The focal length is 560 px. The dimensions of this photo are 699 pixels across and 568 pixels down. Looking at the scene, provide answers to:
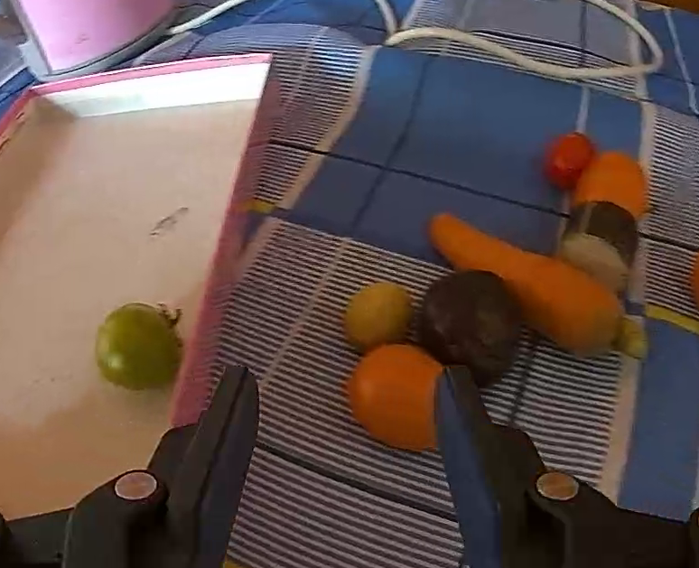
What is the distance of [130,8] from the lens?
0.361 m

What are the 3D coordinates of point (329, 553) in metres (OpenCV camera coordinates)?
(-0.006, 0.088, 0.167)

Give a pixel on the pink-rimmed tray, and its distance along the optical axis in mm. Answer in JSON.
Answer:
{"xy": [221, 233], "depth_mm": 218}

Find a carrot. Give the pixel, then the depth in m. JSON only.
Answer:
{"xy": [525, 273], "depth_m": 0.205}

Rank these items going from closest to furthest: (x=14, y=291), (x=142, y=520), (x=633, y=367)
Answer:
1. (x=142, y=520)
2. (x=633, y=367)
3. (x=14, y=291)

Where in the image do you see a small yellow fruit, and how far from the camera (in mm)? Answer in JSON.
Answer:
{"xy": [377, 313], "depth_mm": 203}

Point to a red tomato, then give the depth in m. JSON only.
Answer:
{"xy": [570, 157], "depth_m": 0.250}

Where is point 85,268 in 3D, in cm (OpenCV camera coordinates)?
(-12.9, -0.5, 25.0)

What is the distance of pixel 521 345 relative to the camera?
0.692 feet

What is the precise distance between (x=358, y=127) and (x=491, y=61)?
9.3 cm

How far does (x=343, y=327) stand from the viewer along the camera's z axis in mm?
211

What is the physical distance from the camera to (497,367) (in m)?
0.189

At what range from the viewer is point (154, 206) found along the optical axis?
272 mm

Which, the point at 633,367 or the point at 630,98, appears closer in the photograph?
the point at 633,367

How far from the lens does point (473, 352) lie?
0.612 ft

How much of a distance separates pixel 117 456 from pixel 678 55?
1.367ft

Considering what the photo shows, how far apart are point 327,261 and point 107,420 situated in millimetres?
116

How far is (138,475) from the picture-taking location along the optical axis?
7.9cm

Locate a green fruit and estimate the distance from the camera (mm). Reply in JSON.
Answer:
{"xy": [138, 346], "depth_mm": 189}

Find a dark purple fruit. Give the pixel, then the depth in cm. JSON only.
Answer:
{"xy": [469, 323], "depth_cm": 18.9}

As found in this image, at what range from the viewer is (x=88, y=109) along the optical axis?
0.332m

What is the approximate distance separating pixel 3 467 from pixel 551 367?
0.733 ft

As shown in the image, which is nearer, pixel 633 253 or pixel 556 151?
pixel 633 253
